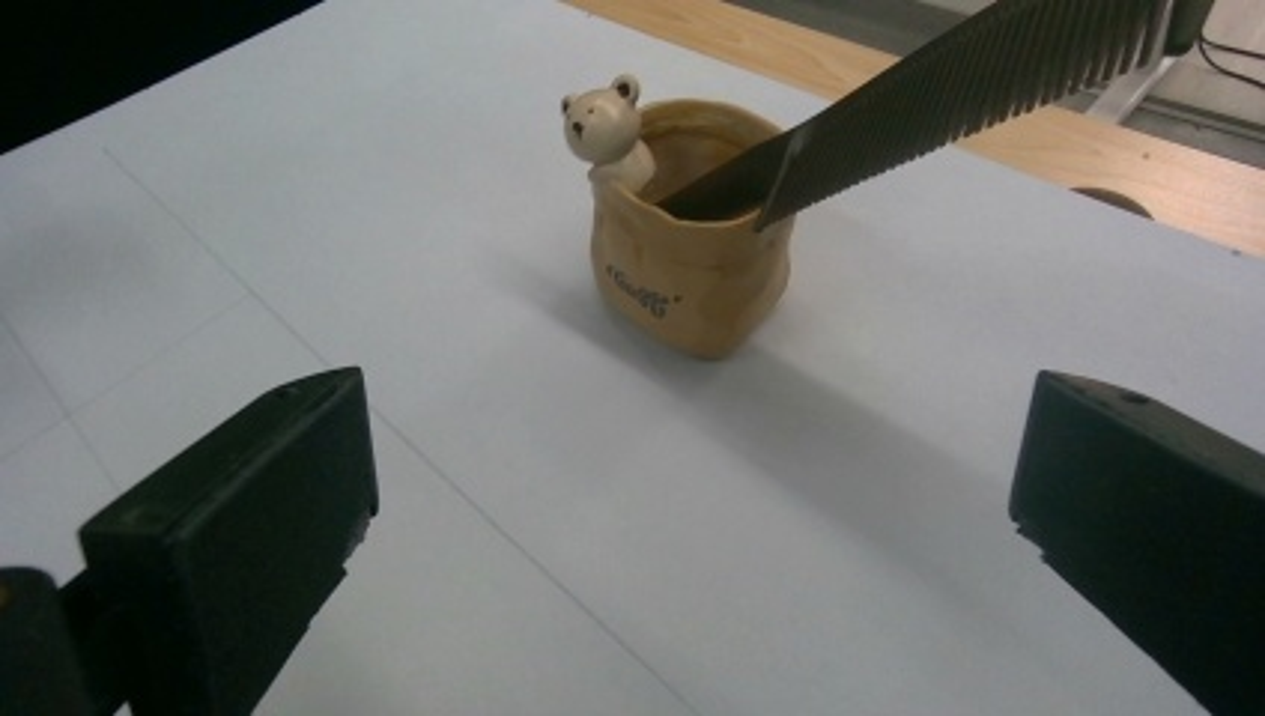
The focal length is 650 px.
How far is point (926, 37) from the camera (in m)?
1.54
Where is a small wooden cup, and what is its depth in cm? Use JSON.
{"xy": [690, 275], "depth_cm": 23.3}
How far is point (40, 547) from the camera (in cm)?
25.1
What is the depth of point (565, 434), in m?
0.26
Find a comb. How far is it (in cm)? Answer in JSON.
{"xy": [1033, 52], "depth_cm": 13.1}
